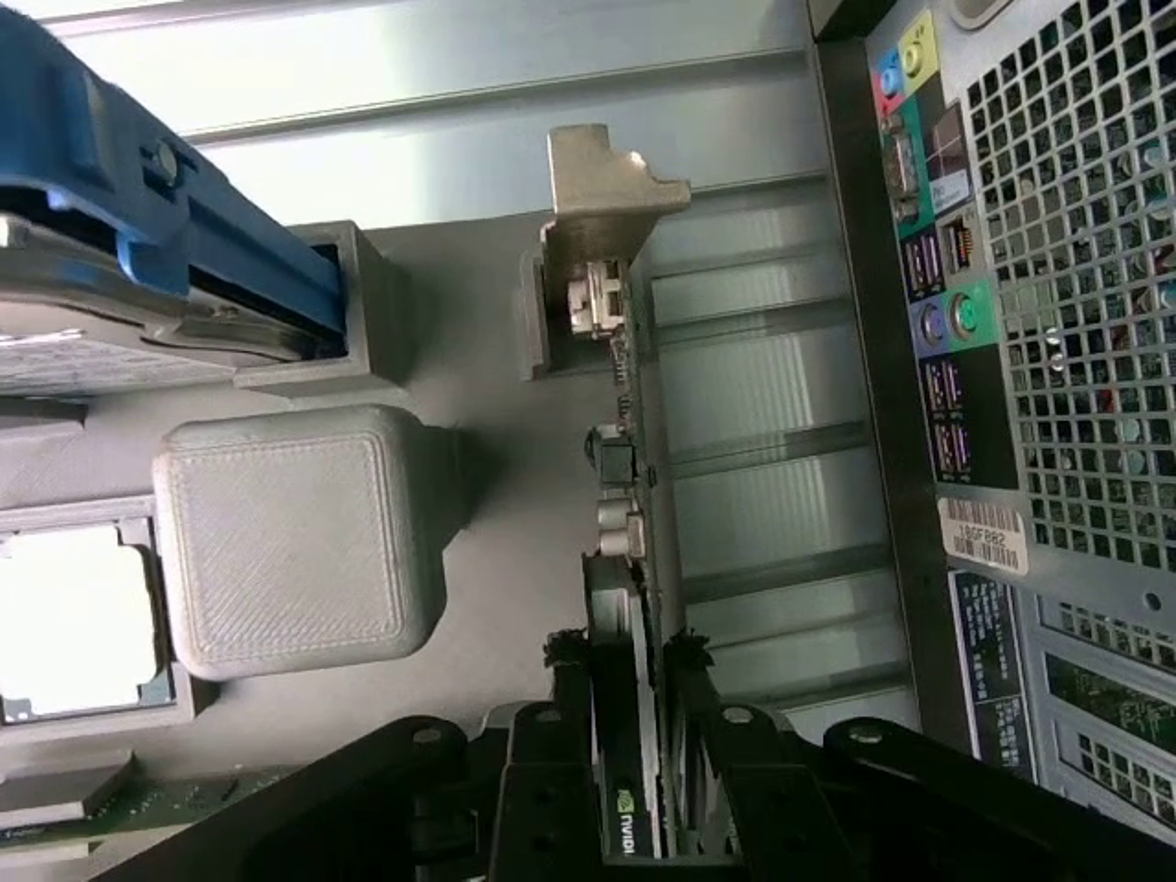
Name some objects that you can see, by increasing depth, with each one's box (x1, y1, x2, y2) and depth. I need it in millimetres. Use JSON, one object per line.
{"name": "green circuit board", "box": [1046, 654, 1176, 755], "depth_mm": 171}
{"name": "grey plastic box", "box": [233, 222, 417, 399], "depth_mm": 190}
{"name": "grey plastic box", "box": [0, 496, 219, 748], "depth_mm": 203}
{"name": "green circuit board", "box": [0, 768, 292, 856], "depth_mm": 205}

